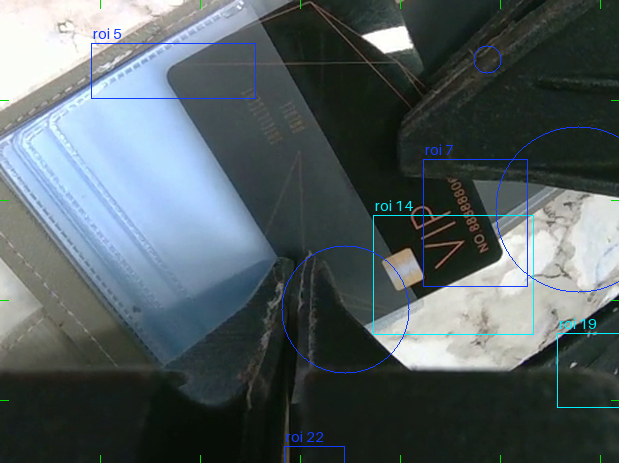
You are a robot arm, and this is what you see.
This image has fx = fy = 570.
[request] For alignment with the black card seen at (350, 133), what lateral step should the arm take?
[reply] right: 1.3cm
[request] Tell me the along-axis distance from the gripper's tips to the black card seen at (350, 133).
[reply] 2.4cm
